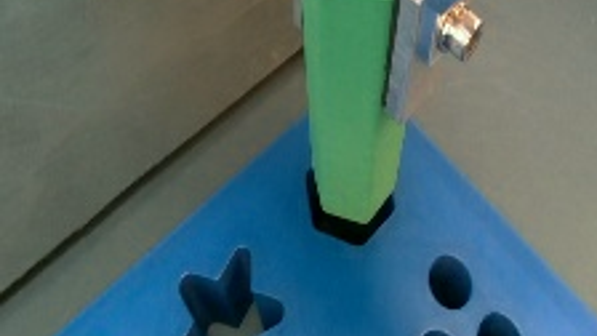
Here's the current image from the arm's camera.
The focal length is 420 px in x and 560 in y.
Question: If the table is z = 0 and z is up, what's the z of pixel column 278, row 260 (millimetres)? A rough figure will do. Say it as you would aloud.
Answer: Fifty millimetres.

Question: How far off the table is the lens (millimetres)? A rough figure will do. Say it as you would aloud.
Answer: Two hundred twenty millimetres.

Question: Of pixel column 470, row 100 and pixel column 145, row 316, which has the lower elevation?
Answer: Pixel column 470, row 100.

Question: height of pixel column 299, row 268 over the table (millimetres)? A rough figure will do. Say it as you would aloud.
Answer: Fifty millimetres.

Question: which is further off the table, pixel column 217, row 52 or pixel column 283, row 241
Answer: Pixel column 283, row 241.

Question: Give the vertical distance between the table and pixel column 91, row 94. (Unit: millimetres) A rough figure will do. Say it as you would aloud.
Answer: Forty-three millimetres.

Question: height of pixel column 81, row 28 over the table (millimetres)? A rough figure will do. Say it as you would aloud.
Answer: Sixty-four millimetres.

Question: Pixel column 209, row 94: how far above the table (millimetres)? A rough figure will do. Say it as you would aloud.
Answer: Sixteen millimetres.

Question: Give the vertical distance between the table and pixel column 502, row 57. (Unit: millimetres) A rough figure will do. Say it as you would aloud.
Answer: Zero millimetres.

